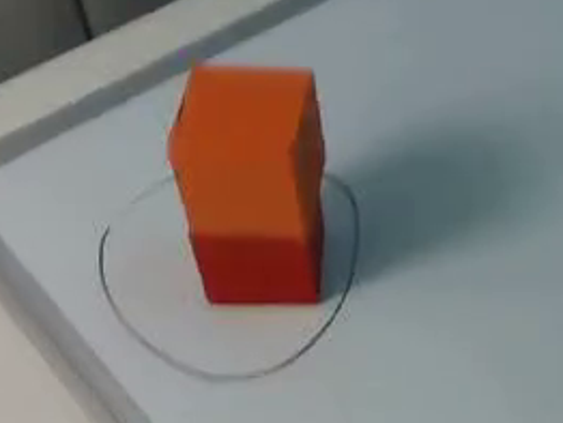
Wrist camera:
Q1. For a 10 centimeters opening, is the orange cube narrow enough?
A1. Yep

